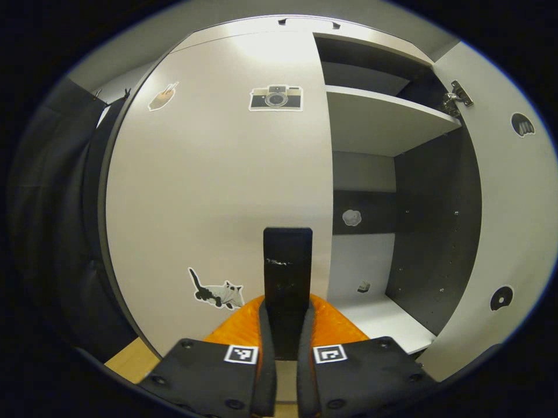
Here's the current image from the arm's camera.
Input: Give the 3D distance separating the point at (244,126) and the point at (406,277).
Output: Approx. 18 inches.
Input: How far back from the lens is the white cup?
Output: No white cup visible.
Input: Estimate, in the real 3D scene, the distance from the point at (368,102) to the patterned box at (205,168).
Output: Not visible.
Input: Which of the point at (272,89) and the point at (424,221) is the camera farther from?
Output: The point at (424,221).
